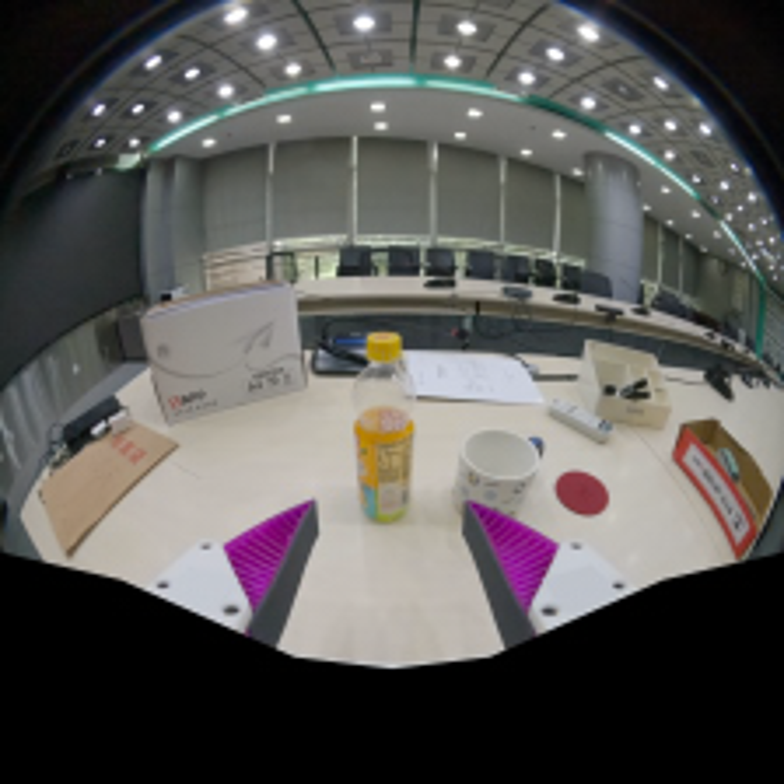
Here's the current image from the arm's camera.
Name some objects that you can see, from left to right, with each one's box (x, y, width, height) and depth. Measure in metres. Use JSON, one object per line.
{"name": "white cardboard box", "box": [140, 284, 168, 140], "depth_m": 0.511}
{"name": "black office chair", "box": [336, 245, 38, 31], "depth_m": 4.496}
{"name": "orange juice bottle", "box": [354, 332, 62, 190], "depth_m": 0.264}
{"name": "black office chair", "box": [388, 245, 32, 31], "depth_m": 4.549}
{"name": "white paper sheet", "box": [406, 350, 136, 52], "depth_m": 0.665}
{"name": "black office chair", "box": [424, 248, 31, 28], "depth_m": 4.793}
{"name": "white mug", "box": [452, 430, 90, 84], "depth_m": 0.385}
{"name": "black office chair", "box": [466, 252, 31, 28], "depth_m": 4.504}
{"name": "black office chair", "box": [500, 256, 32, 28], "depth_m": 4.929}
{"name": "black office chair", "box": [536, 259, 20, 28], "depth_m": 5.212}
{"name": "white remote control", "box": [550, 399, 62, 45], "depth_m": 0.499}
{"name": "red round coaster", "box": [556, 472, 53, 42], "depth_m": 0.348}
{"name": "black office chair", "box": [560, 262, 21, 28], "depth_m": 5.312}
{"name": "beige storage box", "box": [578, 340, 94, 87], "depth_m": 0.556}
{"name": "black office chair", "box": [581, 270, 31, 28], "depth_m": 2.898}

